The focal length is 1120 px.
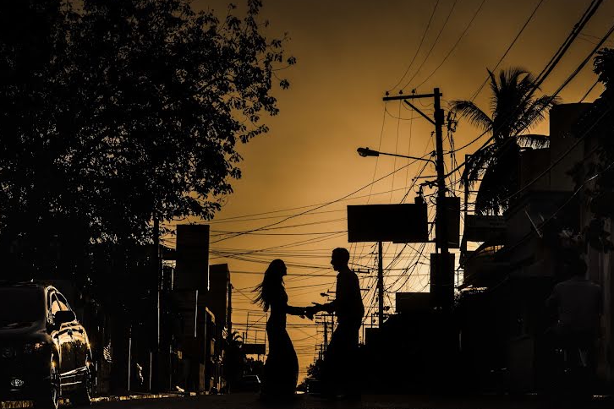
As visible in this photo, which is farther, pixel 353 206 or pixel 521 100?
pixel 353 206

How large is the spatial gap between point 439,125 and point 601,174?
19.9 metres

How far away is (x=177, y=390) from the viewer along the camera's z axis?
51825 millimetres

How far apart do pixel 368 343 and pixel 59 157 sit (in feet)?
49.3

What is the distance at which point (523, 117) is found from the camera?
43.7 meters

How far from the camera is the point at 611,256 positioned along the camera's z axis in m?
26.7

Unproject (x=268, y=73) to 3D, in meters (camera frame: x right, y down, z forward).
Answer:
(-0.92, -3.12, 26.76)

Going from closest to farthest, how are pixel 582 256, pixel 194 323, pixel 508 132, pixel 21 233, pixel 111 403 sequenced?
pixel 111 403 < pixel 21 233 < pixel 582 256 < pixel 508 132 < pixel 194 323

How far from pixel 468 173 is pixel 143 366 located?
26.6 meters

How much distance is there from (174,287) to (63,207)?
4165cm

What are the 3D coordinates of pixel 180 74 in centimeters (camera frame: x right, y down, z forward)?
(-289, -297, 2563)

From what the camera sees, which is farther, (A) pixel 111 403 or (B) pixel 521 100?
(B) pixel 521 100

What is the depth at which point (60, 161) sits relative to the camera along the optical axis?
79.4 feet

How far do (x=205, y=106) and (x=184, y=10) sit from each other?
2.25m

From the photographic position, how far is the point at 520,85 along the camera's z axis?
47868mm

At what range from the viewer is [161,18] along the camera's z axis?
1004 inches

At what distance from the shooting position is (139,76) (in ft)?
81.8

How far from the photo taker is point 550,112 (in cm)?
3539

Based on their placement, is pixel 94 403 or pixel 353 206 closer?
pixel 94 403

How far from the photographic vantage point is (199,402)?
17.1 m

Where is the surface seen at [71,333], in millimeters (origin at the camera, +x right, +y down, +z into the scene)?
(-3510, 1922, 16741)

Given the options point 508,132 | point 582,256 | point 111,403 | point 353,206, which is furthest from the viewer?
point 353,206

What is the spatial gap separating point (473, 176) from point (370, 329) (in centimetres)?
841
